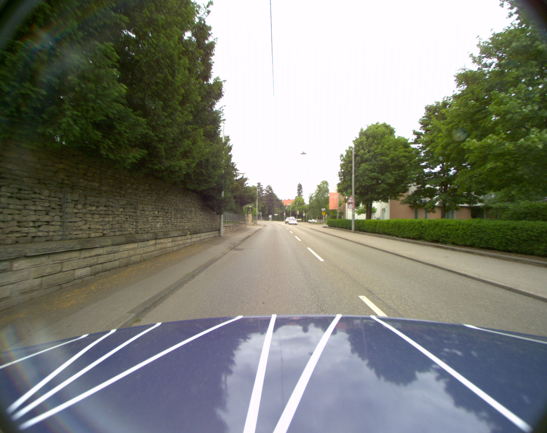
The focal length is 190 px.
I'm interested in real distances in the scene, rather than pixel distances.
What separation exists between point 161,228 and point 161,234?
24 cm

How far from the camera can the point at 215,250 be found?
9.16 m

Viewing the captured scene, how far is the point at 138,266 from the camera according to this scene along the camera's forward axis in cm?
588

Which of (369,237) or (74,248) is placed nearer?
(74,248)

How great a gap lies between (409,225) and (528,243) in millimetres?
5651

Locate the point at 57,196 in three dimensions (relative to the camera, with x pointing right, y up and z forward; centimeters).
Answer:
(-447, 44, 395)

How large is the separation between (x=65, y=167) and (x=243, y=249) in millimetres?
7226

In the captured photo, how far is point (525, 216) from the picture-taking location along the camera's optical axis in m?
11.7

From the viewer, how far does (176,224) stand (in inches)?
331

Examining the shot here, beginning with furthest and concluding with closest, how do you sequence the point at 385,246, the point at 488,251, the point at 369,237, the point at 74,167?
the point at 369,237 > the point at 385,246 > the point at 488,251 > the point at 74,167

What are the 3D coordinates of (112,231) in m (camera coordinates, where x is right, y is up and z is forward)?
(-4.27, -0.33, 5.06)

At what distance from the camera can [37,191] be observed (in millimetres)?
3646

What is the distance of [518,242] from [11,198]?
13.5 meters

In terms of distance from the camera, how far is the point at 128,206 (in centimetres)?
565

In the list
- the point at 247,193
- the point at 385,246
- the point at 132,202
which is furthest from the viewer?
the point at 247,193

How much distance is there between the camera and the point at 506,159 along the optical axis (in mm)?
7031

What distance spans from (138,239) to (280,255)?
5.26 m

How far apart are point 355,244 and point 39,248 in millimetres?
13104

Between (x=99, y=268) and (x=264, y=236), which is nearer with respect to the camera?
(x=99, y=268)

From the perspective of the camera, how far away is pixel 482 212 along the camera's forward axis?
30178 millimetres

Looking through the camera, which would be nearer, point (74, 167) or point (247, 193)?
point (74, 167)

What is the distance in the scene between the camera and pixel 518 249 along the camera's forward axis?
22.5 feet

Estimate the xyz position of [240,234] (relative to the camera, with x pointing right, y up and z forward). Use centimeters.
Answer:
(-315, -142, 1753)
